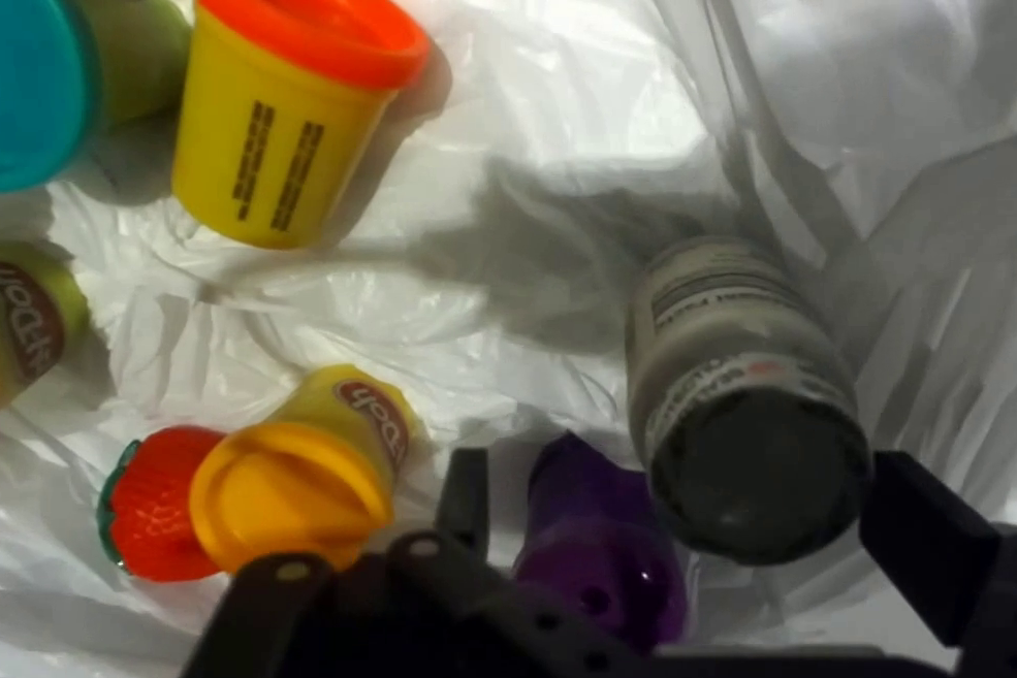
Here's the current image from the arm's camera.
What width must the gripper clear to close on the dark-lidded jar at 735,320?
0.043 m

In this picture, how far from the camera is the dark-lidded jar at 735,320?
0.150 m

